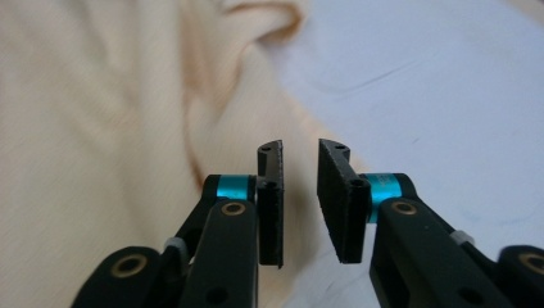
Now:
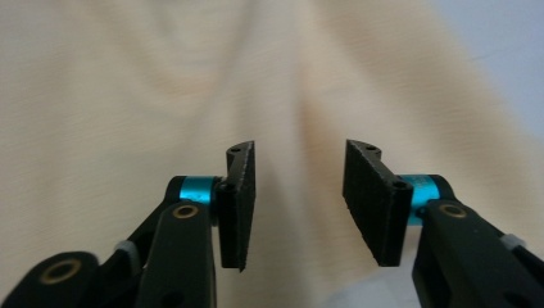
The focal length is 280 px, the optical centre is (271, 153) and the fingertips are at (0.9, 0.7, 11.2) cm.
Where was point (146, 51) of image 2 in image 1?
[80, 76]
